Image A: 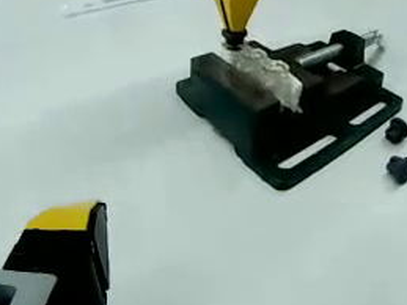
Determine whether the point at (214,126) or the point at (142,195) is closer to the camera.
I'd say the point at (142,195).
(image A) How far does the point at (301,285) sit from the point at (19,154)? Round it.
Just about 0.20 metres.
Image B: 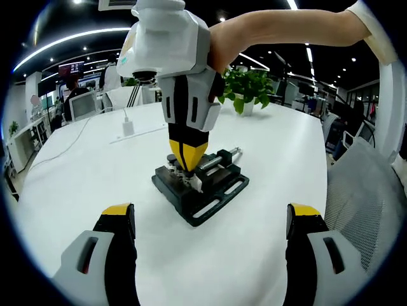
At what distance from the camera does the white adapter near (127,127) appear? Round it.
Approximately 0.40 metres.
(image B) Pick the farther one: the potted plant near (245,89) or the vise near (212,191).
The potted plant is further.
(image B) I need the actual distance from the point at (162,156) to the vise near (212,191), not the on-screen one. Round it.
Just about 0.17 metres.
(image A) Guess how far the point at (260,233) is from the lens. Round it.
0.18 metres.
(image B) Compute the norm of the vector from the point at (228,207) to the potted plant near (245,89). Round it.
Somewhere around 0.65 metres.
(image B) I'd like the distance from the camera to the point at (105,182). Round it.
Roughly 0.22 metres.
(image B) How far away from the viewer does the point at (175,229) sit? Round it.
That's 0.16 metres.
